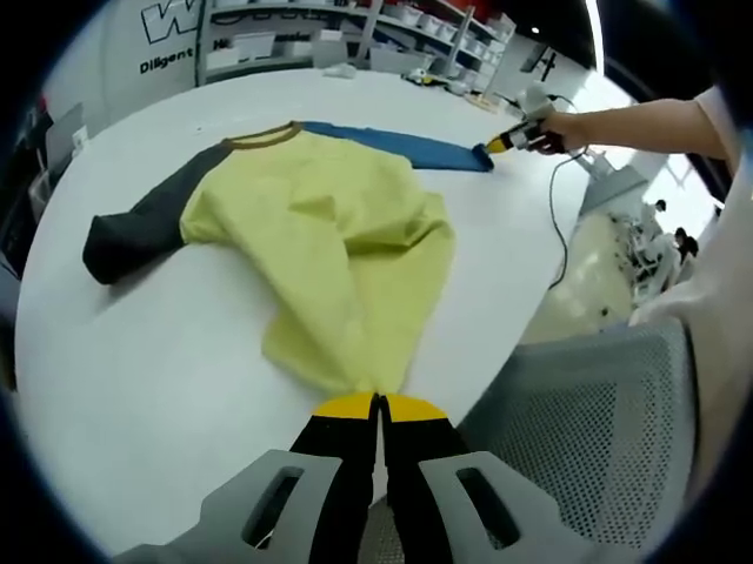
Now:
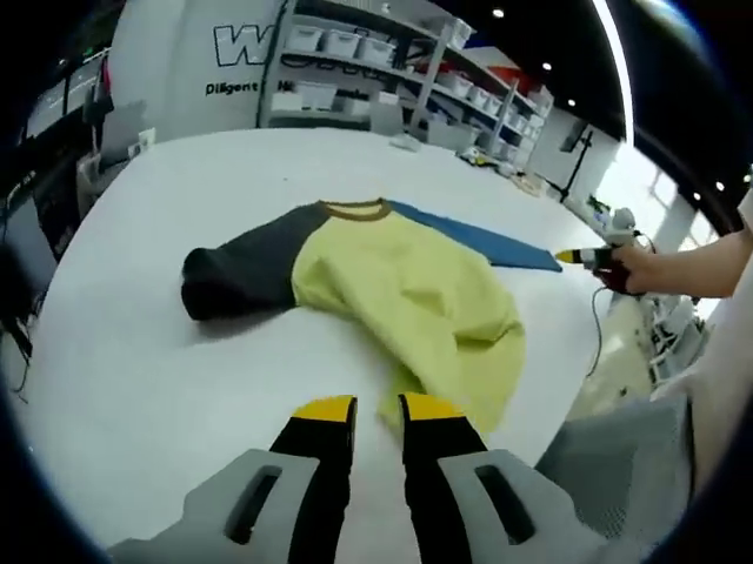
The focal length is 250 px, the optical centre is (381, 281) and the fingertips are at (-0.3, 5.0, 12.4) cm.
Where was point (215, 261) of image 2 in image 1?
[108, 223]
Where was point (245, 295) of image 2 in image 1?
[134, 247]
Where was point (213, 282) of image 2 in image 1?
[105, 243]
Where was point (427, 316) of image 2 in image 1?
[314, 226]
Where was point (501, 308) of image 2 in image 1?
[413, 204]
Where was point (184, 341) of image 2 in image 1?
[95, 307]
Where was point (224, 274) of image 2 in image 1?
[114, 232]
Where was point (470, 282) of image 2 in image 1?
[380, 185]
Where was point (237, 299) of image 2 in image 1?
[127, 252]
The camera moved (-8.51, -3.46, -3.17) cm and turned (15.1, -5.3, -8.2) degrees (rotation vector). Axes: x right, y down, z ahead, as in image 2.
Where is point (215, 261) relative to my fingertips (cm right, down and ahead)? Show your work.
In image 1: (108, 223)
Lens distortion: too large to triangulate
Depth ≈ 18.2 cm
Right of the camera ≈ -14.4 cm
Down from the camera ≈ -1.7 cm
Offset = (right, down, depth) - fingertips = (-14.4, -1.7, 18.2) - (-0.3, 5.0, 12.4) = (-14.1, -6.7, 5.8) cm
Between the fingers? no
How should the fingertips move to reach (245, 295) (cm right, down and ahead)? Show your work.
In image 1: (134, 247)
Lens distortion: too large to triangulate
Depth ≈ 20.0 cm
Right of the camera ≈ -12.2 cm
Down from the camera ≈ 1.3 cm
Offset = (right, down, depth) - fingertips = (-12.2, 1.3, 20.0) - (-0.3, 5.0, 12.4) = (-11.9, -3.7, 7.6) cm
Between the fingers? no
